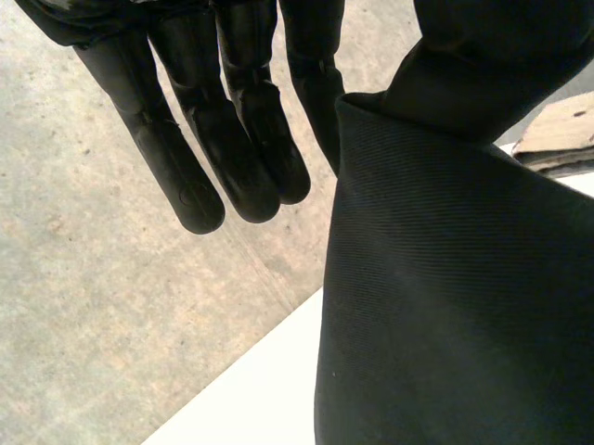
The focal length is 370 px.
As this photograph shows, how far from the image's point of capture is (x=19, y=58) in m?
0.626

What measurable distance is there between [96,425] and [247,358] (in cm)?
28.5

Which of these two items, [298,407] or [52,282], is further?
[52,282]

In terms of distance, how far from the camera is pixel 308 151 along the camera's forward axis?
81.6cm

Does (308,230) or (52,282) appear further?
(308,230)

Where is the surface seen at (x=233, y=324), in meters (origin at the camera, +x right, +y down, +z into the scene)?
(-0.131, 0.201, 0.737)

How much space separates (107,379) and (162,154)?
67.5cm

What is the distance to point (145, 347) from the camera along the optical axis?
676mm

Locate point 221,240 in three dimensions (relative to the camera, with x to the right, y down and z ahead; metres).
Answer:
(-0.155, 0.030, 0.737)

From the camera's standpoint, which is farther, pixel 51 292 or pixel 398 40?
pixel 398 40

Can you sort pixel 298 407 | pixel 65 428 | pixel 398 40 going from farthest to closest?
pixel 398 40, pixel 65 428, pixel 298 407

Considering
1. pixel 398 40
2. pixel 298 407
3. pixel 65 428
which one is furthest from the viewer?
pixel 398 40

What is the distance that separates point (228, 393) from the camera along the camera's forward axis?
62.7 cm

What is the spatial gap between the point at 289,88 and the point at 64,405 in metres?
0.750

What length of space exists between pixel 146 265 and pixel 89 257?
3.81 inches

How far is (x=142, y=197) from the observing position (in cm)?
68.8

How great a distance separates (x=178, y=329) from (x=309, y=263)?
0.299m

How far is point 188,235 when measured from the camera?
71.5 centimetres

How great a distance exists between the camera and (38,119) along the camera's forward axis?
633mm

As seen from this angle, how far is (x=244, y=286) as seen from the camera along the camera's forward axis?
0.750 m

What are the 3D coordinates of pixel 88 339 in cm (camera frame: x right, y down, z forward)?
(-37.3, 20.4, 64.4)

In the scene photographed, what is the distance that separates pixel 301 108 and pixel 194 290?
454 mm

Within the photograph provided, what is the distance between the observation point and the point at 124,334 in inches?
26.19
